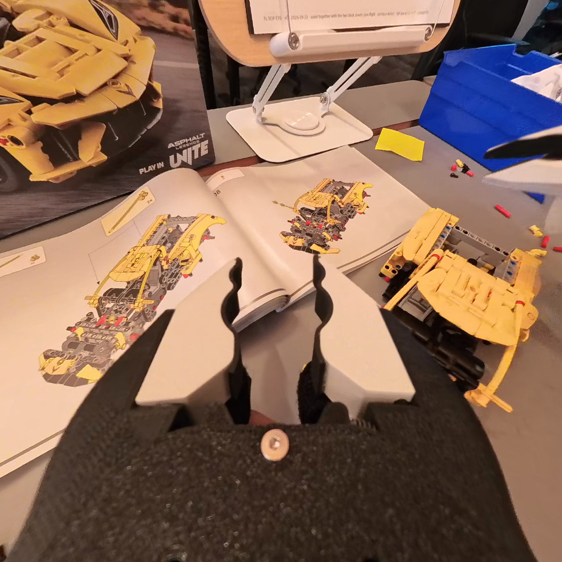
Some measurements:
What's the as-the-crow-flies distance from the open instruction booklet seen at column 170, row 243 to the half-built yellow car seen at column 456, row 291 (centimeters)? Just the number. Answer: 23.8
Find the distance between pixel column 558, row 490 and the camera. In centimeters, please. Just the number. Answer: 16.9
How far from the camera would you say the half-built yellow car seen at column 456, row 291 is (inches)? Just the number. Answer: 6.8
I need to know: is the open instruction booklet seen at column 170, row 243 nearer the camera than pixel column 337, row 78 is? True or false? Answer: True
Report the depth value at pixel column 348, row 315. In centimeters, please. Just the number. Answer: 9.0
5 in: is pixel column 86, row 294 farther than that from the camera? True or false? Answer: True
